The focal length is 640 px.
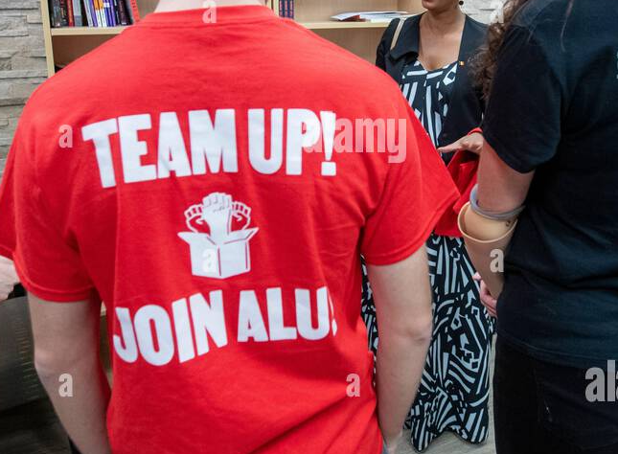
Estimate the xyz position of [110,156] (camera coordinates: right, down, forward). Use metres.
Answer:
(-0.21, -0.07, 0.68)

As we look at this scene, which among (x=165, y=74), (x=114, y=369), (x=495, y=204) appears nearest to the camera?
(x=165, y=74)

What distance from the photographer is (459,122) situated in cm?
201

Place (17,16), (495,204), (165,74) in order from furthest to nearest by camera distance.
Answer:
1. (17,16)
2. (495,204)
3. (165,74)

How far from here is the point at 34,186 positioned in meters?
0.72

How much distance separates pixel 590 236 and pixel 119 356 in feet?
2.16

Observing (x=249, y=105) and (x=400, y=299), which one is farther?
(x=400, y=299)

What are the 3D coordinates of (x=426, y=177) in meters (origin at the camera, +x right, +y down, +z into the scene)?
(0.16, -0.07, 0.84)

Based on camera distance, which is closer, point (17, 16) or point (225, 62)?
point (225, 62)

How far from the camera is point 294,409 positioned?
2.59 ft

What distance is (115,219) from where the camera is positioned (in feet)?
2.36

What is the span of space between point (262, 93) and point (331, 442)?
1.46 feet

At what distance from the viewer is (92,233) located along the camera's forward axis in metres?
0.73

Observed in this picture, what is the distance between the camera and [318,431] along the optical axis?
2.68 feet

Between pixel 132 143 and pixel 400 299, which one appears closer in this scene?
pixel 132 143

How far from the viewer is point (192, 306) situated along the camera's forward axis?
29.3 inches

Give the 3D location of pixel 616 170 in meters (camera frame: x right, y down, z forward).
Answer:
(0.43, -0.08, 0.86)

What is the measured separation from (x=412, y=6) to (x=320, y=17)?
519 millimetres

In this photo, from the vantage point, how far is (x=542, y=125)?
848 mm

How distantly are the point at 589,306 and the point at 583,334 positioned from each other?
0.04m

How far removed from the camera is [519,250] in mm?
995

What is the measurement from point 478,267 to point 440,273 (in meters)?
1.11

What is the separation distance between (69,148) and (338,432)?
474 millimetres
